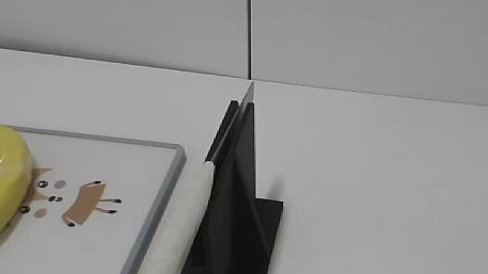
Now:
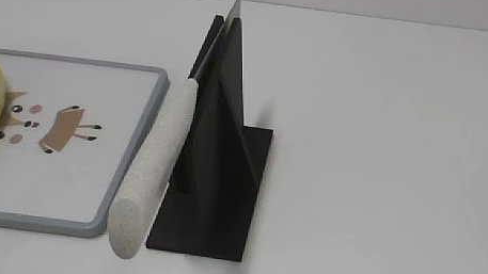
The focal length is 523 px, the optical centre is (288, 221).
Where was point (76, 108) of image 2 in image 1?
[98, 183]
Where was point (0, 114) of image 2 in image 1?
[26, 190]
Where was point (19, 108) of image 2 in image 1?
[45, 183]
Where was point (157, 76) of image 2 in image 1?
[174, 152]
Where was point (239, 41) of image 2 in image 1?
[252, 124]
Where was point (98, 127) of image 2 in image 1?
[118, 201]
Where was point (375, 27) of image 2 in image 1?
[379, 103]
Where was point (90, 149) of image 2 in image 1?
[110, 222]
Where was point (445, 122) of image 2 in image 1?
[449, 192]
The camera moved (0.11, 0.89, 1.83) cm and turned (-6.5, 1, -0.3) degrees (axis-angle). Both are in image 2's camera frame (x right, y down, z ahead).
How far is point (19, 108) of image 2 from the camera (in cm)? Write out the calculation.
In image 1: (45, 183)
Lens distortion: small
Without the rotation = (45, 183) rotated by (6.5, -1, 0.3) degrees = (30, 121)
Disparity in y = 121 - 108 = 13 px
Pixels from centre = 121 - 221 = -100 px
Depth = (focal length * move down - pixels from centre * move ahead) / disparity = (523 * 0.89 - (-100) * 1.83) / 13 = (465.47 - (-183)) / 13 = 648.47 / 13 = 49.9 cm
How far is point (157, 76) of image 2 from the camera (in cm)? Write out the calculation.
In image 1: (174, 152)
Lens distortion: small
Without the rotation = (174, 152) rotated by (6.5, -1, 0.3) degrees = (162, 89)
Disparity in y = 89 - 76 = 13 px
Pixels from centre = 89 - 221 = -132 px
Depth = (focal length * move down - pixels from centre * move ahead) / disparity = (523 * 0.89 - (-132) * 1.83) / 13 = (465.47 - (-241.56)) / 13 = 707.03 / 13 = 54.4 cm
